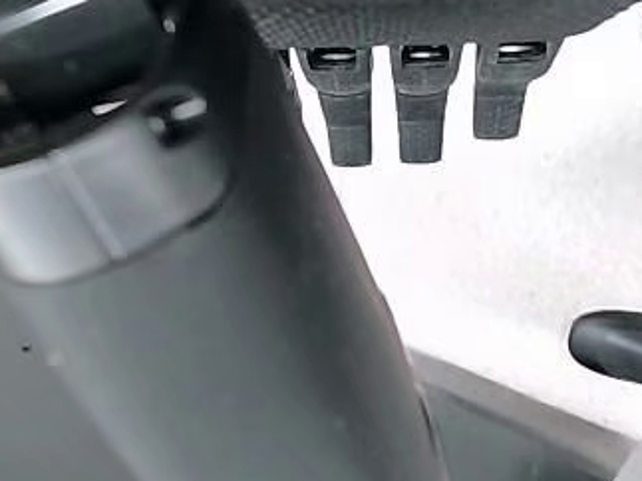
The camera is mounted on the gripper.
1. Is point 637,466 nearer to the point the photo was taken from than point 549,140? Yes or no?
yes
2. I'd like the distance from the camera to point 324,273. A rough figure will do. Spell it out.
six centimetres
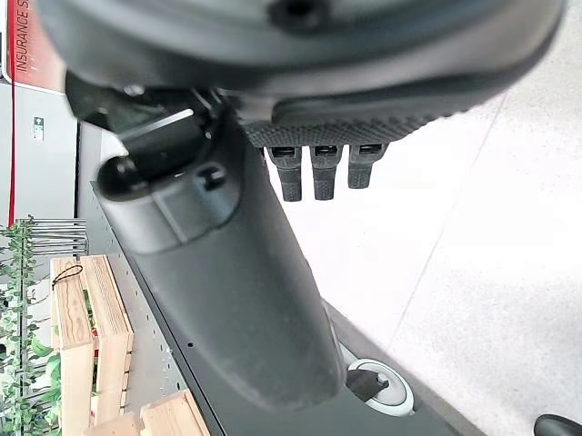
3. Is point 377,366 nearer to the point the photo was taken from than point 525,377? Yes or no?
no
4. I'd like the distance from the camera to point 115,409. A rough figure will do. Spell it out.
seventy-one centimetres
